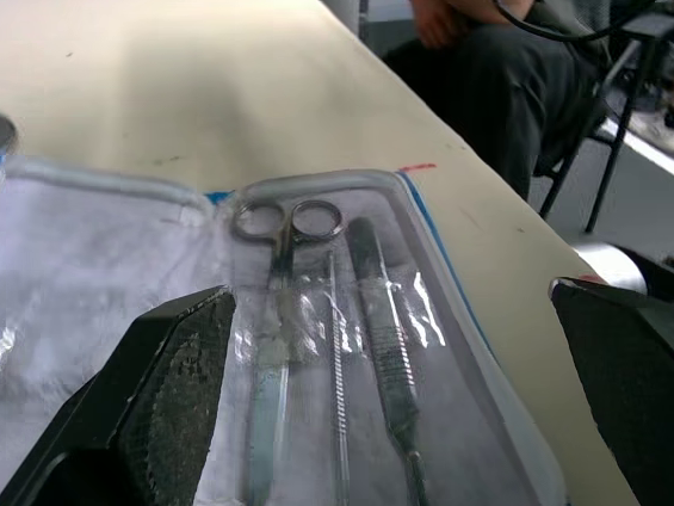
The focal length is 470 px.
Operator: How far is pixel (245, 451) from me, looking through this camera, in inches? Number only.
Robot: 4.9
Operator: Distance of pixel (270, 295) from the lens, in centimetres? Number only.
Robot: 16.0
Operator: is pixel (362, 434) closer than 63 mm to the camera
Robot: no
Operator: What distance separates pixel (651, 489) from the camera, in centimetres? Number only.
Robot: 6.8
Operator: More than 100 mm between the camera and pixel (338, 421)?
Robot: yes
